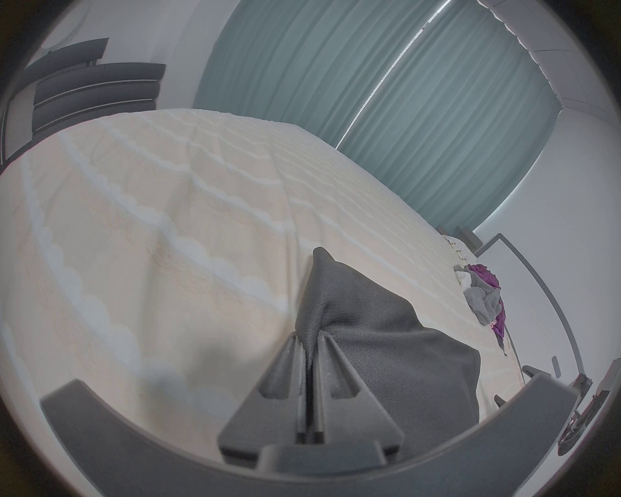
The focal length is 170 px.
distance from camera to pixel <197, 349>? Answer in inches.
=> 2.7 inches
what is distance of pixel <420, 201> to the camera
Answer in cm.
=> 140.4 centimeters
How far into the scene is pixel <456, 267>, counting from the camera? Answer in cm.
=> 59.7 centimeters
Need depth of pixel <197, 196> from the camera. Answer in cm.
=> 13.7 centimeters
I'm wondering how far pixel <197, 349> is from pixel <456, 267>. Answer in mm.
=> 887 millimeters
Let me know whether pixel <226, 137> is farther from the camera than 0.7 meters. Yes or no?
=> No
